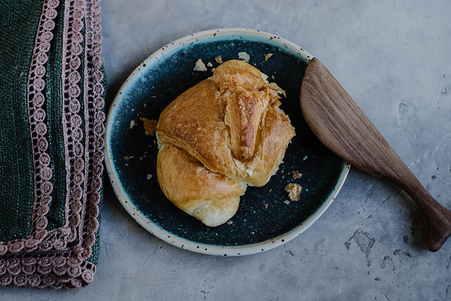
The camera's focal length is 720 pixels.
Set the gripper width for the croissant at (221, 141): how wide is it in cm? Leave out the unit.
9.9
width of the blue speckled plate at (256, 203) in cm? Leave out the unit.
19.6
Estimate the actual length of the wooden spatula at (367, 147). [cm] Leave out the unit.
17.4
If I'm looking through this camera, how far away is the croissant at (221, 141) in cm? Leave out the unit.
55.7
